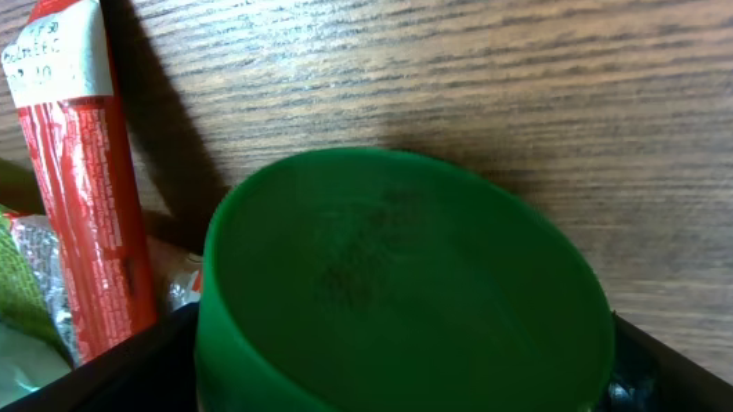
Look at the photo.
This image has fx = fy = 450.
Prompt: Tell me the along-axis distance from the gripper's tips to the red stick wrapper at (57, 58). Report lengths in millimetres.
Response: Around 36 millimetres.

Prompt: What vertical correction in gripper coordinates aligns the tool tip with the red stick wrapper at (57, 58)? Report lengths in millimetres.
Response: 49 millimetres up.

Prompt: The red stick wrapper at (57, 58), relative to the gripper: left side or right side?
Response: Left.

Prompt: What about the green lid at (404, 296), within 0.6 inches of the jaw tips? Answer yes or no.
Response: No.

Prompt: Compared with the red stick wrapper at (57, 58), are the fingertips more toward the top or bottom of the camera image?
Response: Bottom.

